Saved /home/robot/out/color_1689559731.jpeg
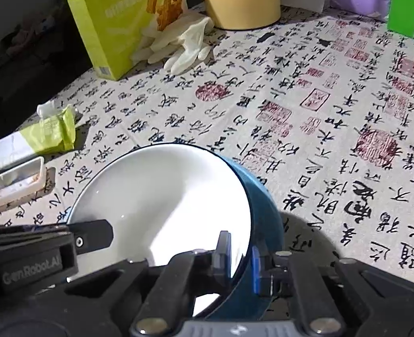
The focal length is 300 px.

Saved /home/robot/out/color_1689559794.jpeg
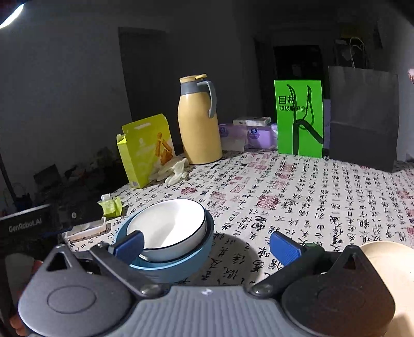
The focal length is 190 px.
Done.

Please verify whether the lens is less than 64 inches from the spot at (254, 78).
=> no
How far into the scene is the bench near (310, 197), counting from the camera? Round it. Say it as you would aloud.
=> sixteen inches
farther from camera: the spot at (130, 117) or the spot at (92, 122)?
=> the spot at (130, 117)
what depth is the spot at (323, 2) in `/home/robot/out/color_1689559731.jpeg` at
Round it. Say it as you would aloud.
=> nineteen inches
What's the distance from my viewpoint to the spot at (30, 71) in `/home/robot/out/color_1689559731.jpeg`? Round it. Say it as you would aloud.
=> fifty-nine inches
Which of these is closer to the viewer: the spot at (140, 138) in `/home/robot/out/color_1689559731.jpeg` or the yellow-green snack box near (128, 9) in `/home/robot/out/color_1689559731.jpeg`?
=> the spot at (140, 138) in `/home/robot/out/color_1689559731.jpeg`
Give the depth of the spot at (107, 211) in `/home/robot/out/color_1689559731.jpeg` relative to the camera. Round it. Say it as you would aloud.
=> seven inches
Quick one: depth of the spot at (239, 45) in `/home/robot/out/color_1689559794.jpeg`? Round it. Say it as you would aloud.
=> ninety inches
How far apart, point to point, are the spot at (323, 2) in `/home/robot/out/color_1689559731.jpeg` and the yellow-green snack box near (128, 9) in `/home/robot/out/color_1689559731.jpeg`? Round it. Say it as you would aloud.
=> fifteen inches
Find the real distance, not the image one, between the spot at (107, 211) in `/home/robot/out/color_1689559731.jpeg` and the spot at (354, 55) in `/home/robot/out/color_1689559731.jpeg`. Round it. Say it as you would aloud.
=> seventeen inches
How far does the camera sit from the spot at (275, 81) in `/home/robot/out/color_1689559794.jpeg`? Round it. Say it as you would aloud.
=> twenty-three inches
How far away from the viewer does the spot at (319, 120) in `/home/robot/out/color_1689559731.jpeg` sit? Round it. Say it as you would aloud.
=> thirteen inches
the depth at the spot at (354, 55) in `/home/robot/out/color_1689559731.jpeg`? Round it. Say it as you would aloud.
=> sixteen inches
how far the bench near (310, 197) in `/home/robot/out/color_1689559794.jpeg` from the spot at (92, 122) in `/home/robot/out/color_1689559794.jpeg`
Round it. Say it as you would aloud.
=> one hundred five inches
